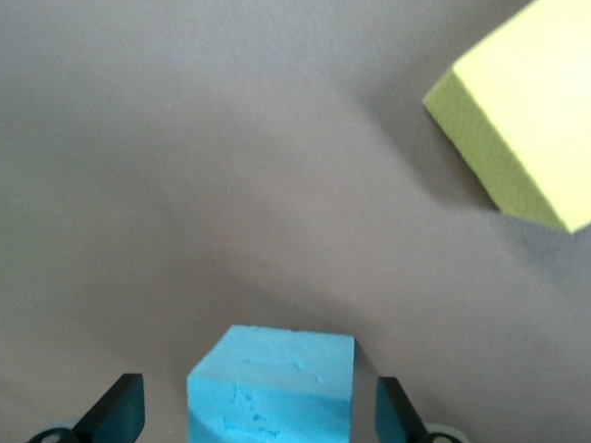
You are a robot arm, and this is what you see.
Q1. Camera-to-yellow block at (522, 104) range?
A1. Its depth is about 109 millimetres.

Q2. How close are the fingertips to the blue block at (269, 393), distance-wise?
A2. 26 millimetres, roughly.

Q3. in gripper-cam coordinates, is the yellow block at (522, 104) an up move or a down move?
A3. Nudge it up.

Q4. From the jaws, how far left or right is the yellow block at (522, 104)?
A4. For the yellow block at (522, 104): 76 millimetres to the right.

